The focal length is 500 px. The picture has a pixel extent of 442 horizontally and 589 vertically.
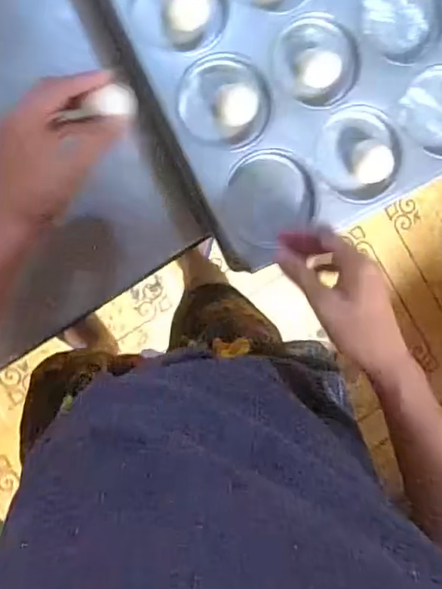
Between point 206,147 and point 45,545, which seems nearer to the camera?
point 45,545

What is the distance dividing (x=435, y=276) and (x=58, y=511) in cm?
143.6

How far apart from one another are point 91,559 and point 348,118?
49.0cm

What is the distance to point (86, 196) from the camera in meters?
0.608

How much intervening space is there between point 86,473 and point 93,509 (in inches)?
1.14

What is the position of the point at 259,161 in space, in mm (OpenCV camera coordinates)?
(41, -148, 530)

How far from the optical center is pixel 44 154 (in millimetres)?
382

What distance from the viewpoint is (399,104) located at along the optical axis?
558 mm

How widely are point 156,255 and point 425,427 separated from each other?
34.5 cm

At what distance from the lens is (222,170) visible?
52.1 centimetres

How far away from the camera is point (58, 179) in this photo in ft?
1.299

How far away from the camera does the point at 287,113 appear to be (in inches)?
20.93

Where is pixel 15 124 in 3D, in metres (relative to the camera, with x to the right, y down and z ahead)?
(-0.160, -0.133, 0.362)

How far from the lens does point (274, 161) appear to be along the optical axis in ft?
1.755

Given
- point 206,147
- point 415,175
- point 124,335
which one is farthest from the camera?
point 124,335

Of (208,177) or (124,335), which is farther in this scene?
(124,335)

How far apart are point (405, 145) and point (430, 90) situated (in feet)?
0.239

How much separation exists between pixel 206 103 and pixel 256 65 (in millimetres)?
71

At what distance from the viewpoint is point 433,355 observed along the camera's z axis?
1682 millimetres

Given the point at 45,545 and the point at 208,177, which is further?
the point at 208,177

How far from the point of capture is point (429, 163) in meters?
0.581

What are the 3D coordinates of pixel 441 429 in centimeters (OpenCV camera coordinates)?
(17.5, 9.9, 45.2)

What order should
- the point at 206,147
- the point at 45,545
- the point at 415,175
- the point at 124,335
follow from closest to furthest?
the point at 45,545 → the point at 206,147 → the point at 415,175 → the point at 124,335
